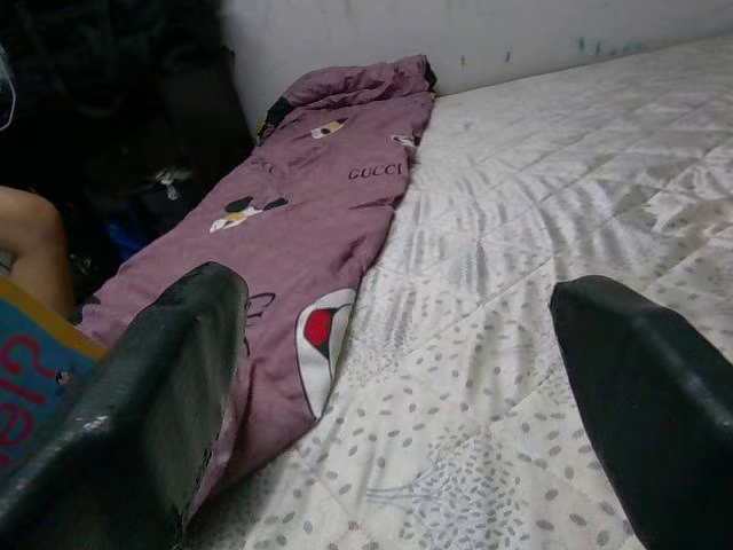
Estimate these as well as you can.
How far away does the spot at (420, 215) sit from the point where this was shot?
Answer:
636 millimeters
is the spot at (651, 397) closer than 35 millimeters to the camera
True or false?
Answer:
false
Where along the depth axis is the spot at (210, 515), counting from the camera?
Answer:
292 millimeters
